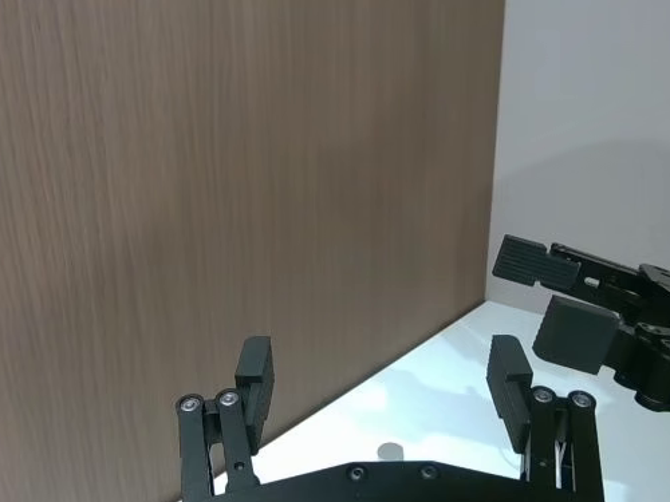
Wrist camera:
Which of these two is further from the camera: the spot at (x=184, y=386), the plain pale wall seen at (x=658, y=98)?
plain pale wall seen at (x=658, y=98)
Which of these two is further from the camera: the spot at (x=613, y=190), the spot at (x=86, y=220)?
spot at (x=613, y=190)
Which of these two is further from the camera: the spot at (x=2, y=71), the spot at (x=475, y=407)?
spot at (x=475, y=407)
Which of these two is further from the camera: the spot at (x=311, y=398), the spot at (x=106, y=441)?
spot at (x=311, y=398)
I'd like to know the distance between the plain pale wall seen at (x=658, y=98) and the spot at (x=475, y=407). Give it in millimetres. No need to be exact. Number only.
409
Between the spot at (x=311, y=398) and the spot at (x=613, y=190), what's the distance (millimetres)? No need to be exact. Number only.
447
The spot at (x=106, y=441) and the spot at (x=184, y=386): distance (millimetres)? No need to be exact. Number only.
65
